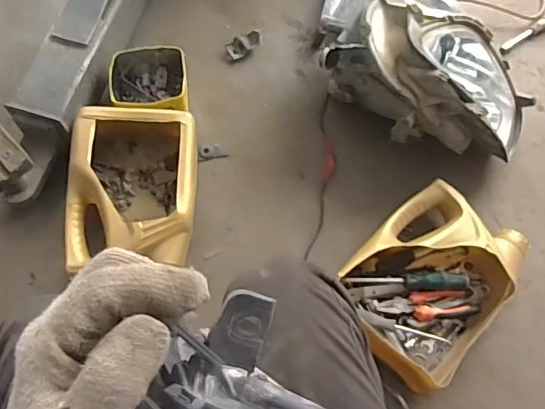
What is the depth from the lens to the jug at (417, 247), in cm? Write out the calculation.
Edge pixels: (515, 230), (406, 385)
Real size across the view ~ 29.6 cm
Size in pixels = sqrt((515 - 406)**2 + (385 - 230)**2) = 189 px
Focal length ~ 520 px
Distance from the camera = focal length * real size / size in pixels = 520 * 29.6 / 189 = 81.4 cm
